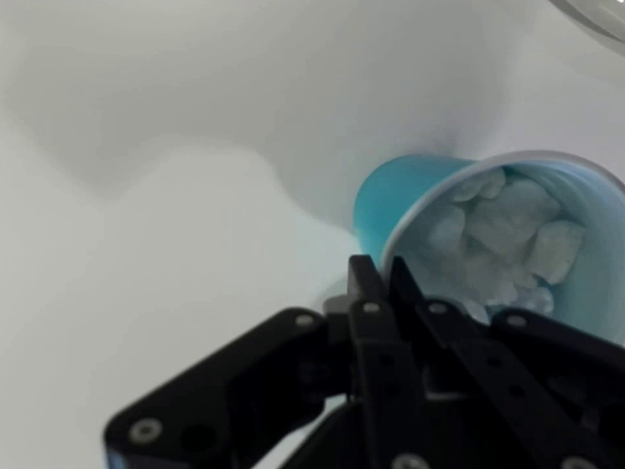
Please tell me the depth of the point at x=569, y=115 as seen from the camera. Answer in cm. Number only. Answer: 25.6
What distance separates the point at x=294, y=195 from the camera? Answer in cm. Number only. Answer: 27.7
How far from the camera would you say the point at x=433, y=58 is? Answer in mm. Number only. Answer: 252
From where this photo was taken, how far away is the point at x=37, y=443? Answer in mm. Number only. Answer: 343
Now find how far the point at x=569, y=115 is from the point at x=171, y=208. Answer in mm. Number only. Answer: 225
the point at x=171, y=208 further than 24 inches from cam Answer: no
